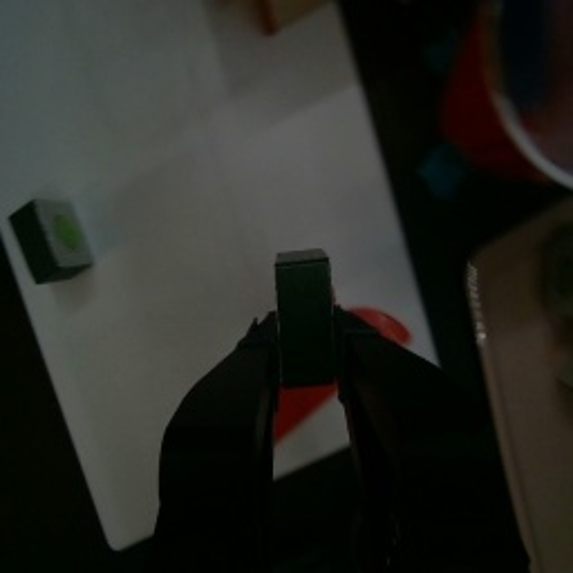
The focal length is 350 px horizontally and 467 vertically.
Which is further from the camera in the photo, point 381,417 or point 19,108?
point 19,108

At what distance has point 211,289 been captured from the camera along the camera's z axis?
26.1cm

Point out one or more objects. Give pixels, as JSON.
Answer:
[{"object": "red knife", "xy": [388, 325]}]

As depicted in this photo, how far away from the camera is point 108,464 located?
0.916ft

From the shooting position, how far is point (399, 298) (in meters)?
0.251

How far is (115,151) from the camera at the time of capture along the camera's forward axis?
0.260 m

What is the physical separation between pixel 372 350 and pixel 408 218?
0.163 m

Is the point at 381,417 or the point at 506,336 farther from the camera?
the point at 506,336

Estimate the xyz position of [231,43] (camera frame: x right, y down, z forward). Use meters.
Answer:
(-0.041, -0.130, 0.248)

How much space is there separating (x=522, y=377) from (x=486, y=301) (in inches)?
1.90

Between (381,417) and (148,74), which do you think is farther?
(148,74)

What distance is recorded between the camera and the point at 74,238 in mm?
259

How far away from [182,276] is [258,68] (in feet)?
0.413

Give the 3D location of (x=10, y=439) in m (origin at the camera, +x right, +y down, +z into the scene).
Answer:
(-0.228, 0.093, 0.283)

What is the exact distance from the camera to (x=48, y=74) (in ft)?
0.852

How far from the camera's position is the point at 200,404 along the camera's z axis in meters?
0.082

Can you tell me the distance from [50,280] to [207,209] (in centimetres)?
12.0

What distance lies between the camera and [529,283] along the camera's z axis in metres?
0.242
